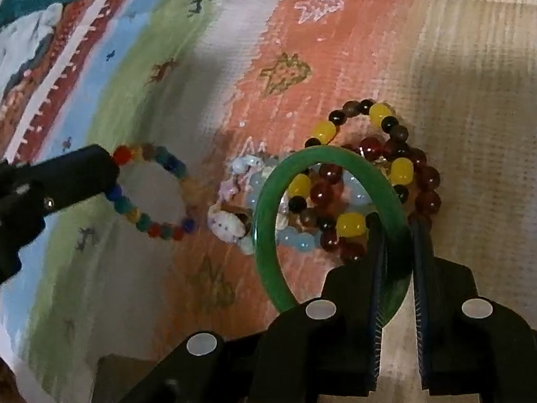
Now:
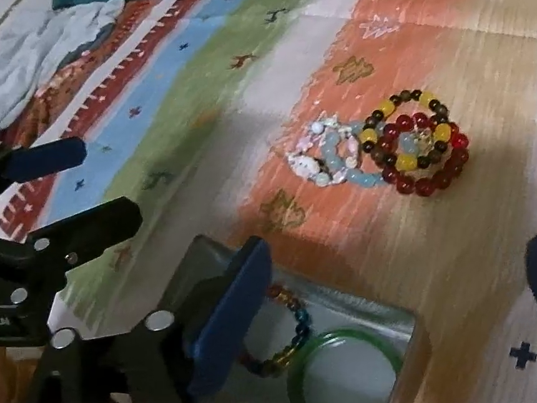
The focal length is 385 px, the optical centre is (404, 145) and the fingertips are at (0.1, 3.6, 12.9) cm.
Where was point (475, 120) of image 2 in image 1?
[450, 142]
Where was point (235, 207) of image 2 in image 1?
[160, 277]
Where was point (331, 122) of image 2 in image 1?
[256, 158]
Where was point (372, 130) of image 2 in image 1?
[303, 177]
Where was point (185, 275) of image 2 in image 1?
out of view
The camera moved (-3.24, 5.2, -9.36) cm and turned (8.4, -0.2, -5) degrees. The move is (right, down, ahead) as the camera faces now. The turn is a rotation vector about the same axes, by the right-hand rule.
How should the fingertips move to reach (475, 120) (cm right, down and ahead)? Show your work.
In image 1: (450, 142)
Lens distortion: small
Without the rotation = (450, 142) rotated by (-8.4, 0.2, 5) degrees = (449, 203)
Shift in y = 203 − 120 = 83 px
Pixels from centre = 203 − 145 = 58 px
Depth = (focal length × move down − pixels from centre × move ahead) ÷ shift = (385 × 5.2 − 58 × (-9.36)) ÷ 83 = (2002 − (-542.88)) ÷ 83 = 2544.88 ÷ 83 = 30.7 cm
Right of the camera = (x − centre x) × depth ÷ focal length = (475 − 404) × 30.7 ÷ 385 = 5.7 cm
Down from the camera = (y − centre y) × depth ÷ focal length = (120 − 145) × 30.7 ÷ 385 = -2.0 cm
From the fingertips = (right, down, depth) − fingertips = (5.7, -2.0, 30.7) − (0.1, 3.6, 12.9) = (5.6, -5.6, 17.8) cm
Would closing now pinch that exact spot? no
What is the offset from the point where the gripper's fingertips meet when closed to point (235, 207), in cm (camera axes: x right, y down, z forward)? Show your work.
In image 1: (160, 277)
Lens distortion: too large to triangulate
Depth by eye ≈ 28.7 cm
Right of the camera ≈ -13.7 cm
Down from the camera ≈ 5.0 cm
From the fingertips = (right, down, depth) − fingertips = (-13.7, 5.0, 28.7) − (0.1, 3.6, 12.9) = (-13.8, 1.4, 15.8) cm
Would closing now pinch that exact spot? no
